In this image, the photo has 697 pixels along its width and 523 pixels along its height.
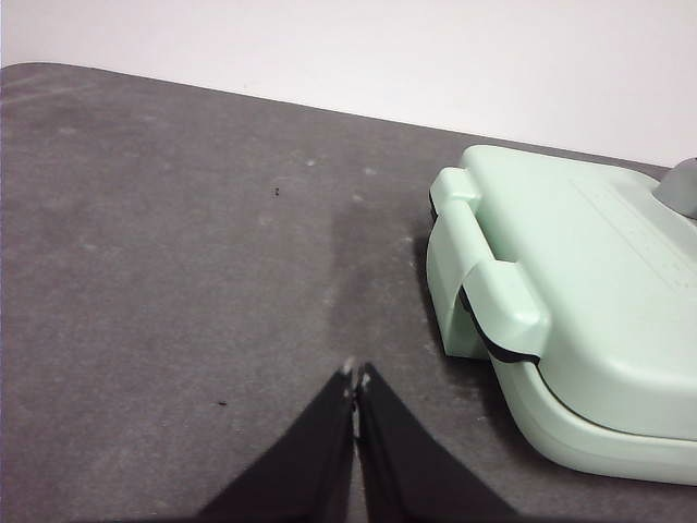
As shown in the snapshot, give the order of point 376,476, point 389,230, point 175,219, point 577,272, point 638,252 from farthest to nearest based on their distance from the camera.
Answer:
point 389,230, point 175,219, point 638,252, point 577,272, point 376,476

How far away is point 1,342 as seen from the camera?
0.830 feet

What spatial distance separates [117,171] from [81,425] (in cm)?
26.6

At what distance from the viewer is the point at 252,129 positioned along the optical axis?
0.573 m

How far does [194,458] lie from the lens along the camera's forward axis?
0.720 ft

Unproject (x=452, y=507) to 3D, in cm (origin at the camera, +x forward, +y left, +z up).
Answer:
(6.7, -1.3, -3.3)

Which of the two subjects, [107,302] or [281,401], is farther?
[107,302]

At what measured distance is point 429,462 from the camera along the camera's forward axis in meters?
0.077

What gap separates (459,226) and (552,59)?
1.604 feet

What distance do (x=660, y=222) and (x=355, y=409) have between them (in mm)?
295

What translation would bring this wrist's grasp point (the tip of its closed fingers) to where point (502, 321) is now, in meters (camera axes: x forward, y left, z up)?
(0.105, -0.066, 0.002)

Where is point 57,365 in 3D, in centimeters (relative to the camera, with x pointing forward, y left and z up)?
(24.7, 14.9, -5.2)

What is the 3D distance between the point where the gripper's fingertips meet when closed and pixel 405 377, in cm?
16.9

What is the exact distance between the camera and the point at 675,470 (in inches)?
8.84

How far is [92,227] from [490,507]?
357 millimetres

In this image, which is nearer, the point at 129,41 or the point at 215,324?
the point at 215,324

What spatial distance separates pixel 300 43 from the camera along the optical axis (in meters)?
0.644

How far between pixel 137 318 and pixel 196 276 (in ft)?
0.171

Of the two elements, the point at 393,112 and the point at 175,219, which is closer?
the point at 175,219

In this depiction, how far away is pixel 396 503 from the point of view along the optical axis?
0.069 meters

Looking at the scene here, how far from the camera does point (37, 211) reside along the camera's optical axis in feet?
1.168

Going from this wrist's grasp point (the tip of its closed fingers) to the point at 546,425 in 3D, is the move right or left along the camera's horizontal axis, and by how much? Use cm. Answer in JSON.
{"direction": "right", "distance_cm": 8.3}

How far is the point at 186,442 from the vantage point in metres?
0.225

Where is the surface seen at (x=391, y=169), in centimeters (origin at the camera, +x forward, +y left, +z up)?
(54.8, -3.8, 10.3)

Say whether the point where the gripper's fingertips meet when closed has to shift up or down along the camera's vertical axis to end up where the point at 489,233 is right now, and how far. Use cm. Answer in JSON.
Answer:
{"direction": "up", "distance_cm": 4.7}

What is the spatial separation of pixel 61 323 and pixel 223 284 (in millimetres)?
93

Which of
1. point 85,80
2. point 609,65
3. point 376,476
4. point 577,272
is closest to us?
point 376,476
